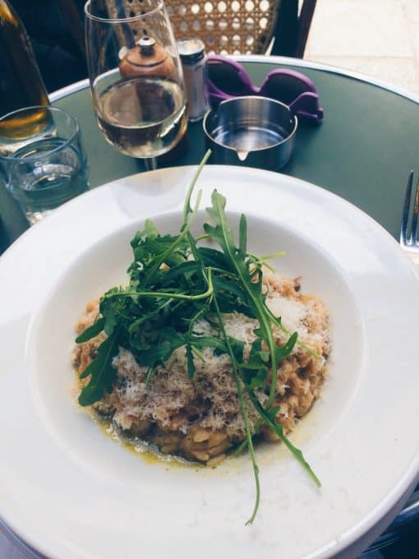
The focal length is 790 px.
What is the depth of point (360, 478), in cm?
57.8
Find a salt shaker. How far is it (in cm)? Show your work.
Pixel: (195, 76)
Edge pixels: (191, 39), (200, 119)
Apparent span = √((200 − 191)² + (119 − 39)²) = 81 px
Physical span ≈ 8.5 cm
Distance from the camera = focal length × physical span ÷ apparent span = 790 × 8.5 ÷ 81 = 82.9 cm
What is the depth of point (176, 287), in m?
0.656
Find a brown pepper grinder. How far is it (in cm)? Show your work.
Pixel: (146, 60)
Edge pixels: (119, 57), (173, 62)
Apparent span = √((173 − 119)² + (62 − 57)²) = 54 px
Physical span ≈ 5.2 cm
Distance from the camera = focal length × physical span ÷ apparent span = 790 × 5.2 ÷ 54 = 76.1 cm
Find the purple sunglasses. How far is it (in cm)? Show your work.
Pixel: (270, 87)
Edge pixels: (208, 73), (318, 100)
Apparent span = √((318 − 208)² + (100 − 73)²) = 113 px
Physical span ≈ 12.1 cm
Distance from the camera = focal length × physical span ÷ apparent span = 790 × 12.1 ÷ 113 = 84.6 cm
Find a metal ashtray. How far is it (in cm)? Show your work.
Pixel: (250, 132)
Edge pixels: (204, 128), (294, 136)
Apparent span = √((294 − 204)² + (136 − 128)²) = 90 px
Physical span ≈ 9.4 cm
Distance from the camera = focal length × physical span ÷ apparent span = 790 × 9.4 ÷ 90 = 82.5 cm
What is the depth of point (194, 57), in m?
0.805
